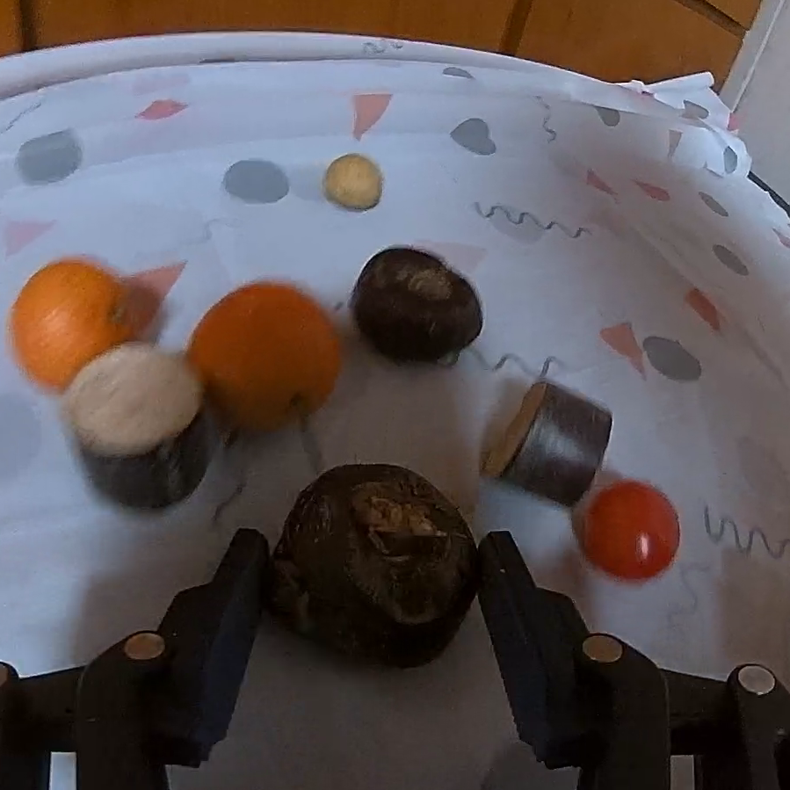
Suppose the frame gets spun around a half turn. Would the red tomato seen at (631, 523) then be to the right or left of the dark wrinkled fruit seen at (373, 570)?
left
Imagine looking back at the camera from the far side of the scene. Would the red tomato seen at (631, 523) be on your left or right compared to the dark wrinkled fruit seen at (373, 570)?
left
